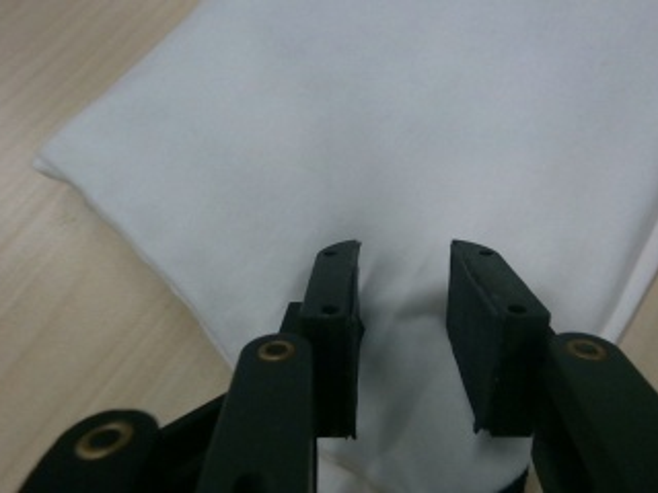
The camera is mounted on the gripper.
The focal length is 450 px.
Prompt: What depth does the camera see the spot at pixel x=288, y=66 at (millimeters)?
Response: 178 millimeters

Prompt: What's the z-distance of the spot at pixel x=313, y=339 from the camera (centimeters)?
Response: 7.7 centimeters

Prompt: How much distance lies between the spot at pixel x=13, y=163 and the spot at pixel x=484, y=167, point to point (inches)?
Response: 7.0 inches

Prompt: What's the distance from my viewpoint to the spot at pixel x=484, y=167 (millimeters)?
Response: 152 millimeters

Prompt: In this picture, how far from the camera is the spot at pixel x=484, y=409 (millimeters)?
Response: 78 millimeters

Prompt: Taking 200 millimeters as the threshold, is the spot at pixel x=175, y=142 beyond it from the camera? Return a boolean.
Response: false

